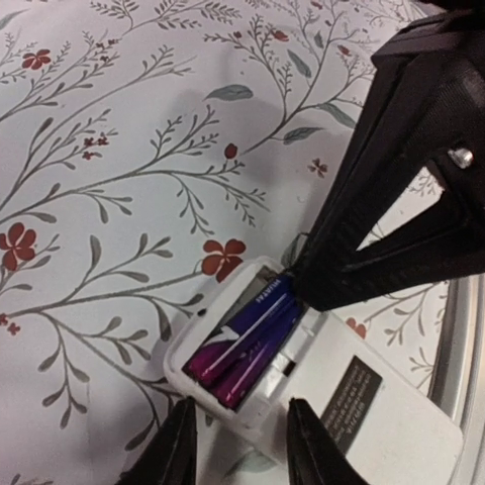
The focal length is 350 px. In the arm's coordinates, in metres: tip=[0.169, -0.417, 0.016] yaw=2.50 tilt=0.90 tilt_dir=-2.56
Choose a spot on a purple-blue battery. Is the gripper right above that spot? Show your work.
Purple-blue battery: pixel (241, 378)
Where the gripper would land: (240, 412)
Gap right in the image ≈ 0.001 m
Gap up in the image ≈ 0.011 m
Image right, in the arm's axes = (cos(yaw), sin(yaw)) = (cos(2.50), sin(2.50)) = (-0.801, 0.598)
Image up, in the arm's axes = (-sin(yaw), cos(yaw)) = (-0.598, -0.801)
Move = gap right × image right + gap up × image up = 0.001 × (-0.801, 0.598) + 0.011 × (-0.598, -0.801) = (-0.007, -0.008) m
New position = tip + move = (0.169, -0.417) + (-0.007, -0.008) = (0.162, -0.425) m
Length of the move = √((-0.007)² + (-0.008)²) = 0.011 m
Lined up (within 0.02 m)? 0.011 < 0.02, so yes
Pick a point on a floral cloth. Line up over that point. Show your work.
Floral cloth: pixel (120, 149)
Where the gripper would land: (240, 412)
Gap right in the image ≈ -0.044 m
Gap up in the image ≈ 0.091 m
Image right, in the arm's axes = (cos(yaw), sin(yaw)) = (cos(2.50), sin(2.50)) = (-0.801, 0.598)
Image up, in the arm's axes = (-sin(yaw), cos(yaw)) = (-0.598, -0.801)
Move = gap right × image right + gap up × image up = -0.044 × (-0.801, 0.598) + 0.091 × (-0.598, -0.801) = (-0.019, -0.099) m
New position = tip + move = (0.169, -0.417) + (-0.019, -0.099) = (0.150, -0.516) m
Length of the move = √((-0.019)² + (-0.099)²) = 0.101 m
Lined up before moving (within 0.02 m)? 0.101 ≥ 0.02, so no
